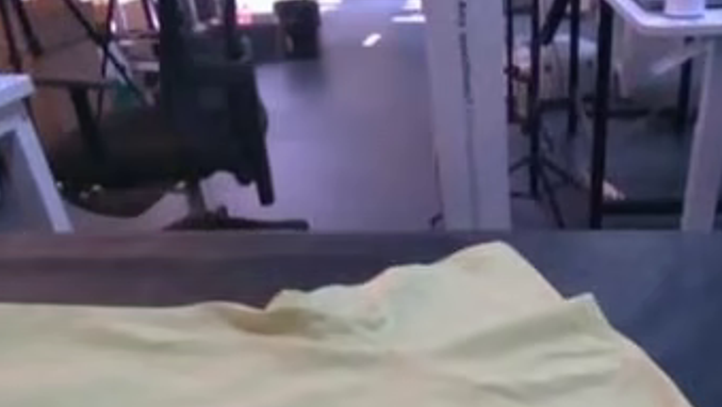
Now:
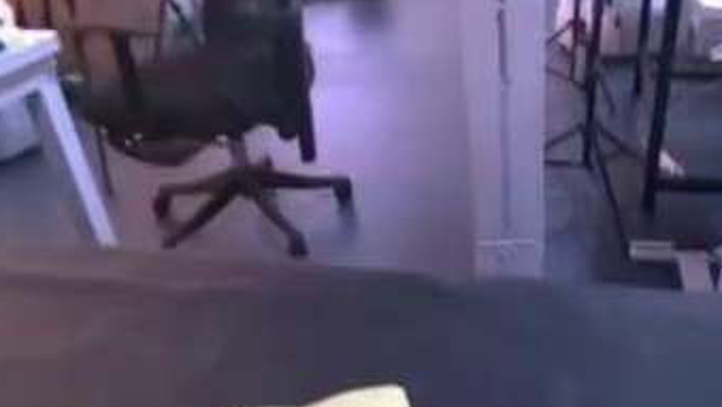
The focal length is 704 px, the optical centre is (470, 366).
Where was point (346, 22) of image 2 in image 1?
[286, 81]
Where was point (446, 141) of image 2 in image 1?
[395, 184]
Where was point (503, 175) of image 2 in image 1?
[470, 189]
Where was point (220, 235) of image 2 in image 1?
hidden
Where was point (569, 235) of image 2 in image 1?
hidden
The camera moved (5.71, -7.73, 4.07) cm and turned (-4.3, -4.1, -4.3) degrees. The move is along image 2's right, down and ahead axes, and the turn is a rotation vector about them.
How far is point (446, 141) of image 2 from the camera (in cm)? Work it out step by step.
Same point in image 1: (395, 184)
Lens distortion: small
Without the rotation = (395, 184) rotated by (4.3, 4.1, 4.3) degrees = (461, 124)
Shift in y = 124 - 141 = -17 px
Pixels from centre = 124 - 366 = -242 px
Depth = (focal length * move down - pixels from centre * move ahead) / shift = (704 * (-7.73) - (-242) * 4.07) / (-17) = (-5441.92 - (-984.94)) / (-17) = -4456.98 / (-17) = 262.2 cm
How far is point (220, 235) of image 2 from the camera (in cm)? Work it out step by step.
Same point in image 1: hidden, so can't triangulate
Depth: about 210.7 cm
